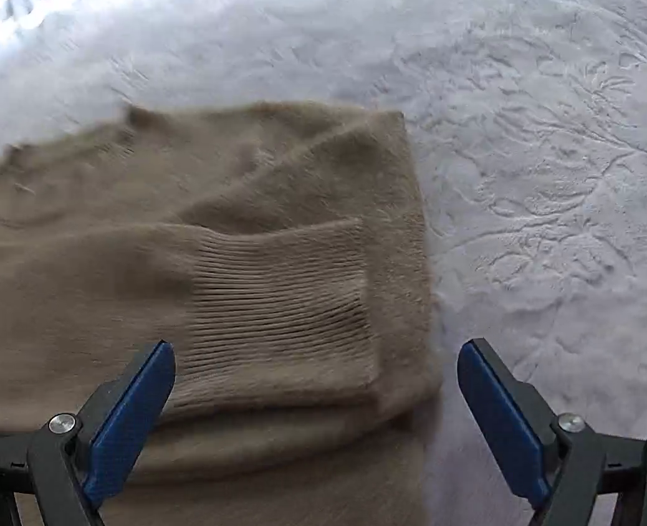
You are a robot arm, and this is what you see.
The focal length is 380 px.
(1) Find the depth of the ribbed cuff at 286,306. I need it in meters. A rough figure will do.
Solution: 0.15 m.
(2) Please compute the straight-line distance between the ribbed cuff at 286,306 and the point at 125,146. I need it in meters. A rough figure will do.
Solution: approx 0.18 m
(3) Estimate the distance between the camera and the bed cover at 603,187. I need it in meters. A rough figure will do.
Solution: About 0.18 m.
(4) Estimate the distance between the camera and the point at 141,89. I need it in meters. A rough figure will do.
Solution: 0.28 m, roughly.
(5) closest to cam between the point at 417,308 and the point at 583,66?
Solution: The point at 417,308 is nearer the lens.
(6) Which is further off, the point at 125,146 or the point at 322,216?
Solution: The point at 125,146, I'd say.
